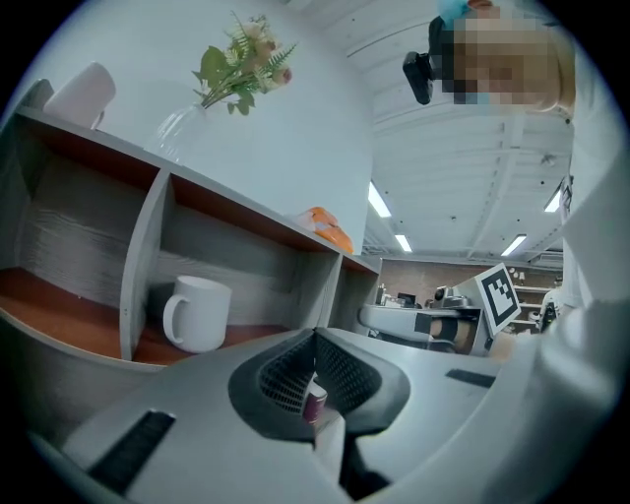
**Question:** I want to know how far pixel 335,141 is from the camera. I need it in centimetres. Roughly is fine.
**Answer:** 51 centimetres

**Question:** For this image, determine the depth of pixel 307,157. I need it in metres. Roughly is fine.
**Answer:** 0.41 metres

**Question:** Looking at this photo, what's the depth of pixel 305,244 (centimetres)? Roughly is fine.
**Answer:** 30 centimetres

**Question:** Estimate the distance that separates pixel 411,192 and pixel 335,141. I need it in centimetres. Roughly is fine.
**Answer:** 229 centimetres

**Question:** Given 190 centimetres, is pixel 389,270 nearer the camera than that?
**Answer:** Nope

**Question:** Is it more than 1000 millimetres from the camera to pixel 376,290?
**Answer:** Nope

